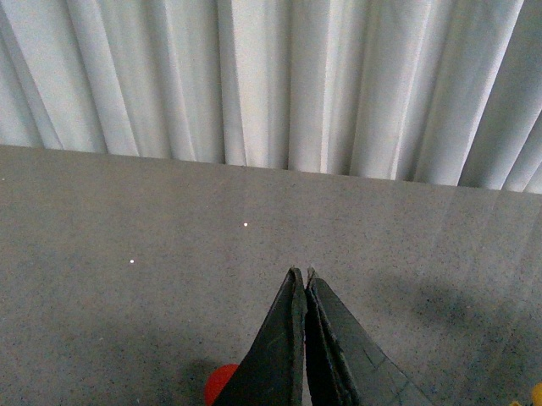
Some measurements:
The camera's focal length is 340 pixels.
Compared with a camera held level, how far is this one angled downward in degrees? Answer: 30
